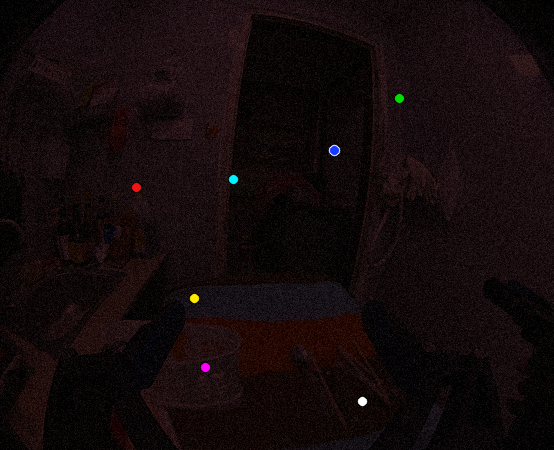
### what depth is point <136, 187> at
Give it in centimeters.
Roughly 72.8 centimeters from the viewpoint.

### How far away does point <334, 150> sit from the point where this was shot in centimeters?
Estimated at 167.8 centimeters.

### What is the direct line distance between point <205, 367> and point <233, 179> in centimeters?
Around 204.0 centimeters, point to point.

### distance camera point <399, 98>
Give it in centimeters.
Roughly 79.5 centimeters from the viewpoint.

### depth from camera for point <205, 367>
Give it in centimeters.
Looks like 20.8 centimeters.

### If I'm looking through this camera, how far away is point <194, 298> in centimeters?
Roughly 50.5 centimeters.

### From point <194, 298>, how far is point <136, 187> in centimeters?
approx 56.5 centimeters

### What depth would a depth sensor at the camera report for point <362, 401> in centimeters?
It's roughly 25.4 centimeters from the lens.

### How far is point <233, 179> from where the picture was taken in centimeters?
The camera is 206.7 centimeters from point <233, 179>.

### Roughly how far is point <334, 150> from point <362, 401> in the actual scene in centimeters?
181.6 centimeters

